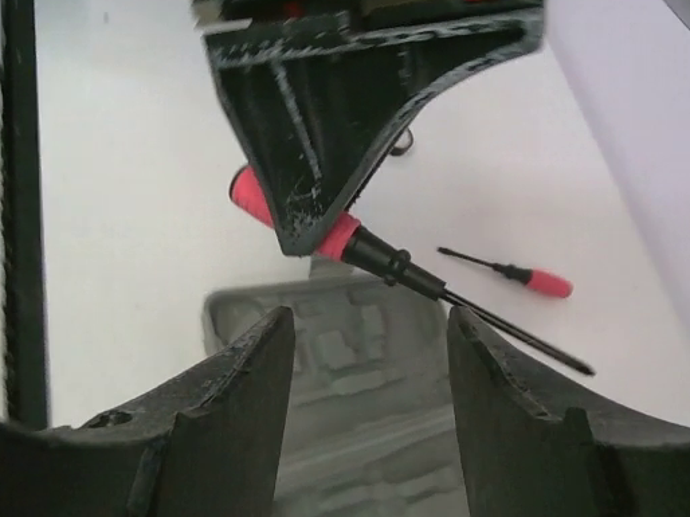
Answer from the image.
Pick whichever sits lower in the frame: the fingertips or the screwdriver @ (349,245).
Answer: The fingertips.
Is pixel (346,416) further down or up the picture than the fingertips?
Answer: Down.
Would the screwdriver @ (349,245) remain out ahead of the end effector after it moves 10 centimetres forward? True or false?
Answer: False.
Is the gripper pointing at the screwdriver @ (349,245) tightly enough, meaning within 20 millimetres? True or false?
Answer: False.
